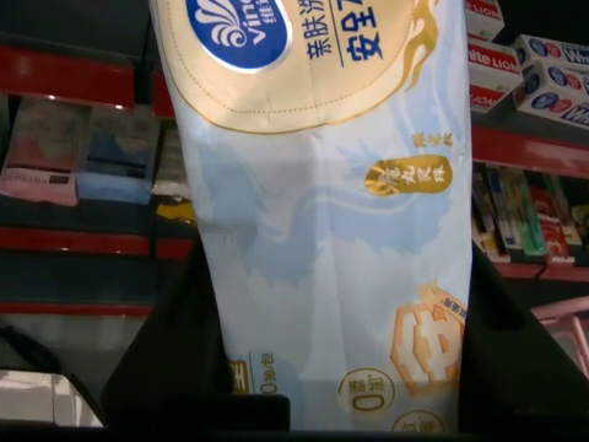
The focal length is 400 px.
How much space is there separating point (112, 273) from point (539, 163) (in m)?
0.96

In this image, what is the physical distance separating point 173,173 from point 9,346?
654mm

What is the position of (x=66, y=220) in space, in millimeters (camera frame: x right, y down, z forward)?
(-384, 0, 667)

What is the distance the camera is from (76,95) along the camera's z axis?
34.2 centimetres

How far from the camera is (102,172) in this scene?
673mm

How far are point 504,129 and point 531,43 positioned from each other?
106 mm

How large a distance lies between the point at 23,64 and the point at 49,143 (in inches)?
16.05

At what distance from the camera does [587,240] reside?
0.95 metres

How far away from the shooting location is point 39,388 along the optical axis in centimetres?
83.5

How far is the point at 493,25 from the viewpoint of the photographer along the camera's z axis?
1.382 ft

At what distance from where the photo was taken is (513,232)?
895mm

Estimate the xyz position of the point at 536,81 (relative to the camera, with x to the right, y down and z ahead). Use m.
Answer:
(0.260, -0.150, 0.428)

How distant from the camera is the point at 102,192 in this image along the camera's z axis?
0.68 m

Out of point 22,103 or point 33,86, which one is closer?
point 33,86

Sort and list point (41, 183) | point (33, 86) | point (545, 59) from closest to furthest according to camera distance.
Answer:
point (33, 86) → point (545, 59) → point (41, 183)

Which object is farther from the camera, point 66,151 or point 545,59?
point 66,151

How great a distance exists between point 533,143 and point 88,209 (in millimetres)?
667

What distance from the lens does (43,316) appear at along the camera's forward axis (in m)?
1.01

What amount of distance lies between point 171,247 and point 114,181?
0.15 metres

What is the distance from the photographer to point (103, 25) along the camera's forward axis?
33.6 cm

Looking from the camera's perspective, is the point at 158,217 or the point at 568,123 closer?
the point at 568,123

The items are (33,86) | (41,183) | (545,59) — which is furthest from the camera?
(41,183)

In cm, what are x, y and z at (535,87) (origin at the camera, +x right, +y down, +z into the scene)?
(25.9, -14.3, 42.8)
